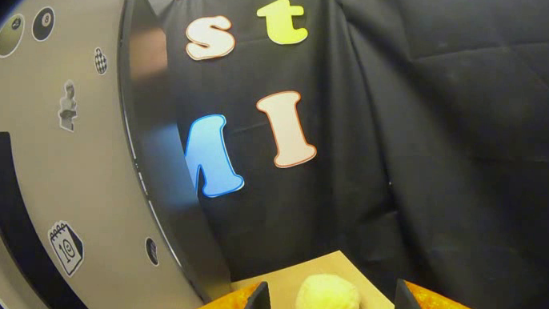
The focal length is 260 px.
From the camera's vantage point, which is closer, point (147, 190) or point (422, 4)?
point (147, 190)

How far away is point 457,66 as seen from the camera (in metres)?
0.57

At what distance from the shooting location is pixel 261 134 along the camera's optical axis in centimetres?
91.1

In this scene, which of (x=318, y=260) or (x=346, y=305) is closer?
(x=346, y=305)

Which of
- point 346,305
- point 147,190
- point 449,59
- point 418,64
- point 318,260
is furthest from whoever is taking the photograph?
point 318,260

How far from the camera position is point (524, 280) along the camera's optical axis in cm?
40.3

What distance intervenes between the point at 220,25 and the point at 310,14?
0.39m

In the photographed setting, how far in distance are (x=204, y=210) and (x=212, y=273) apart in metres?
0.40

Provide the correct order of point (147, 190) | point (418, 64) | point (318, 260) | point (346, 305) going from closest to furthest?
point (147, 190) → point (346, 305) → point (418, 64) → point (318, 260)

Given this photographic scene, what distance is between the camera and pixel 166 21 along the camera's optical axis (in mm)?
835

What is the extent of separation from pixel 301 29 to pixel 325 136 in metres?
0.54

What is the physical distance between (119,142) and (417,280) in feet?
3.46

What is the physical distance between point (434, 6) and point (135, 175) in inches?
37.42

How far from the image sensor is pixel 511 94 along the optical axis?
1.427ft

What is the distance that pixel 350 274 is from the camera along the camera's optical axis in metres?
0.72

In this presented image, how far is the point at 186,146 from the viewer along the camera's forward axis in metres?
0.84

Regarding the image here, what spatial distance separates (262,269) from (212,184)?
16.41 inches

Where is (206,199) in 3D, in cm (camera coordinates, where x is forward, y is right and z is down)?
(86.2, -24.1, 17.1)

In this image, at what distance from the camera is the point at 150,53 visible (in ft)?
1.51

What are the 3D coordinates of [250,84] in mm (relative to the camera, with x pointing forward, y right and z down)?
(920, -96, -294)

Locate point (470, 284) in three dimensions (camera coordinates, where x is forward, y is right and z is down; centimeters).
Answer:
(57.3, 65.0, 50.2)

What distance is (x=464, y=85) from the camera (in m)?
0.56

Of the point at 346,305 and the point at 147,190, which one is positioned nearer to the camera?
the point at 147,190
